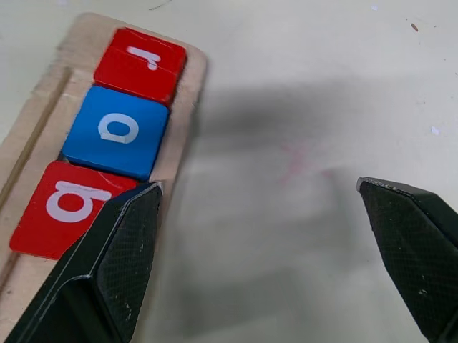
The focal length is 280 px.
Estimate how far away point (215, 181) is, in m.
0.119
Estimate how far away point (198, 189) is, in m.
0.116
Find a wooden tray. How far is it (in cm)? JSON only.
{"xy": [32, 144], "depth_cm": 10.2}
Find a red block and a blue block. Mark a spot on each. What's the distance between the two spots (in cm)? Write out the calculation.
Red block: pixel (140, 64), depth ≈ 11.6 cm
Blue block: pixel (117, 132), depth ≈ 10.4 cm
Gap across the image ≈ 3.0 cm
Depth gap = 11.6 − 10.4 = 1.2 cm
Straight-line distance = √(gap across the image² + depth gap²) = √(3.0² + 1.2²) = 3.2 cm
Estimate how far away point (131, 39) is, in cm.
11.9
